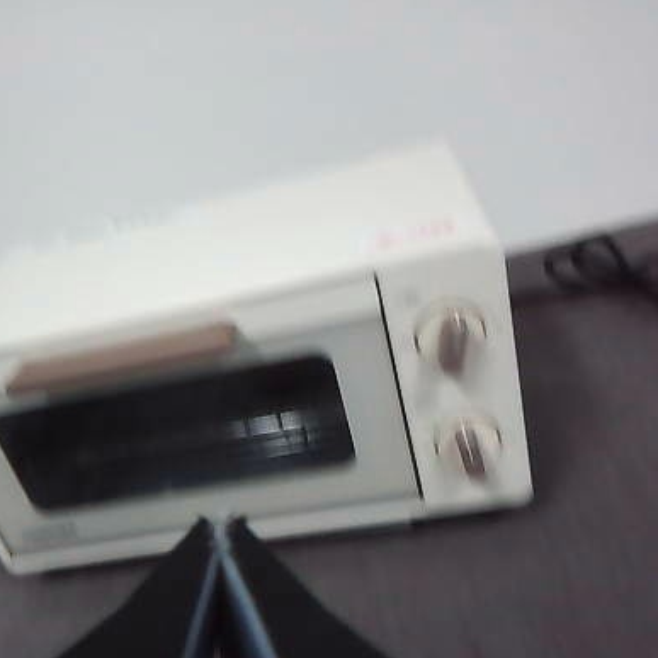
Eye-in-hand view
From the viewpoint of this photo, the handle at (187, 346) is 16.5 inches away.
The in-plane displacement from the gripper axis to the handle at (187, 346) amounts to 0.8 inches to the left and 2.3 inches down.
